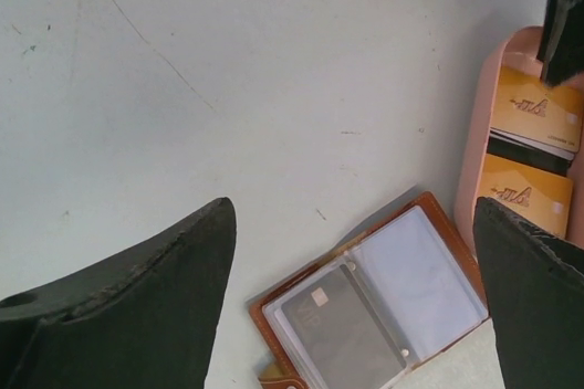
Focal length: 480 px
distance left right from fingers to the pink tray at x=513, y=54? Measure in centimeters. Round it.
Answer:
13 centimeters right
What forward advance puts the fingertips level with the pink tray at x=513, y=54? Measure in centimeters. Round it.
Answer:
Approx. 23 centimeters
